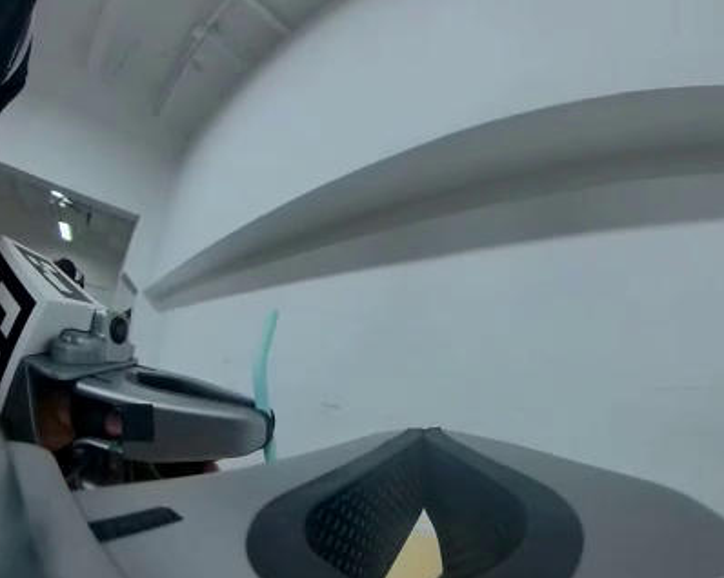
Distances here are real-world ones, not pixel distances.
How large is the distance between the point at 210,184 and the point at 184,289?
2.406 feet

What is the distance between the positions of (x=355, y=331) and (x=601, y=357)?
0.515 metres

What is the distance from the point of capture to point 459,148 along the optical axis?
437 mm

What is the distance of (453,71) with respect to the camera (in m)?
0.447

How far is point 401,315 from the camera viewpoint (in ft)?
1.925

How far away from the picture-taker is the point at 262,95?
1177 millimetres

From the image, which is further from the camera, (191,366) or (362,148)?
(191,366)

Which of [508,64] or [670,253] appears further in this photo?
[508,64]

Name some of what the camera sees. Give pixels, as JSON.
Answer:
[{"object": "straw", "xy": [262, 378]}]

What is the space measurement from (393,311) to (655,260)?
20.27 inches

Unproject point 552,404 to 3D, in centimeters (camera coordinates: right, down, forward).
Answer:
(29.8, 19.3, 35.5)

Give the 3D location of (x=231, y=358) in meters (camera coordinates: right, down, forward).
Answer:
(-0.507, 0.264, 1.055)

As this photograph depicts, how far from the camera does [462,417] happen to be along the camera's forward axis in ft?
1.488

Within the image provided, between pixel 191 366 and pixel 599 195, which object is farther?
pixel 191 366

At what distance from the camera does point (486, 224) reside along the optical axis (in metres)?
0.497

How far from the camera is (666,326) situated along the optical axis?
0.253 m

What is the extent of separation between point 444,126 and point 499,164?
0.133 meters

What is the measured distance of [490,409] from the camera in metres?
0.423
